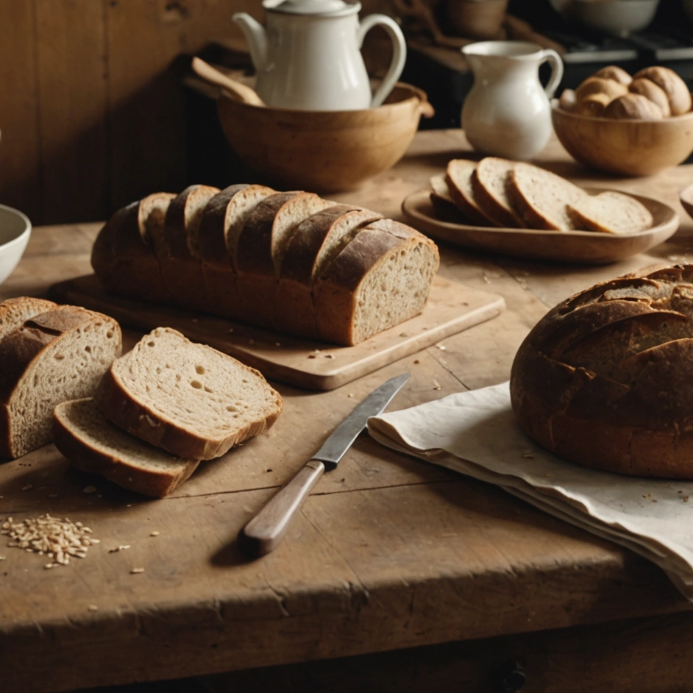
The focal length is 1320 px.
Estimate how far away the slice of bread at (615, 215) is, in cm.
179.1
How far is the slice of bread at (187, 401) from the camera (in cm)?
119.8
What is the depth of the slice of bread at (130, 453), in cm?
111.0
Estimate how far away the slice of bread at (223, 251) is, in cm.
150.0
